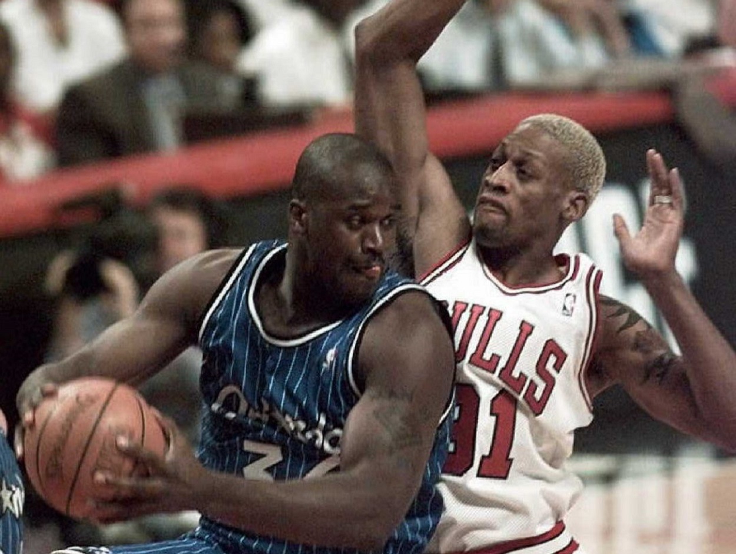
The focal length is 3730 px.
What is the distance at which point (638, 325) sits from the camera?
34.7 ft

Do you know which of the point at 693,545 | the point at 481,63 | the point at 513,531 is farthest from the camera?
the point at 481,63

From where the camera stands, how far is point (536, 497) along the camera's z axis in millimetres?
10219

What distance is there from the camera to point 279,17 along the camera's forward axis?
23172 millimetres

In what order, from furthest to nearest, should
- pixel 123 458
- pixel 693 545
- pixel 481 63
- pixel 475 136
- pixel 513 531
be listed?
1. pixel 481 63
2. pixel 475 136
3. pixel 693 545
4. pixel 513 531
5. pixel 123 458

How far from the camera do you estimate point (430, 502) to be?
32.4ft

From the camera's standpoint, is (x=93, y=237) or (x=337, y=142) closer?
(x=337, y=142)

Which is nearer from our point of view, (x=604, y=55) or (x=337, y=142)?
(x=337, y=142)

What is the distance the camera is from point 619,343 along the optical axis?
34.6 feet

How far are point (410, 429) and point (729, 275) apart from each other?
493 inches

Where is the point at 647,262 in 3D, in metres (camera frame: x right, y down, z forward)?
(0.75, -0.04, 10.04)

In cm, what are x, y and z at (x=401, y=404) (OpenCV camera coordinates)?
(8, 31, 901)

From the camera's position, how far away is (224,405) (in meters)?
9.85

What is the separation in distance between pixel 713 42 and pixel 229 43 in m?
4.31

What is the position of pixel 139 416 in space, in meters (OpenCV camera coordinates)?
(-0.54, 0.33, 8.76)

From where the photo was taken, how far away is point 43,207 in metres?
17.5

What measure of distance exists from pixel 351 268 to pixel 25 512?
763 cm

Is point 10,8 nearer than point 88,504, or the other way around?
point 88,504

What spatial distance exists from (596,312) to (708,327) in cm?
44

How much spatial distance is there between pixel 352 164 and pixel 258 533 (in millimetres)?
954

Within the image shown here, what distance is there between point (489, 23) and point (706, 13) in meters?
4.16

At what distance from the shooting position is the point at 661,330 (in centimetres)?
2020

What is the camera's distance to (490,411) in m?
10.2
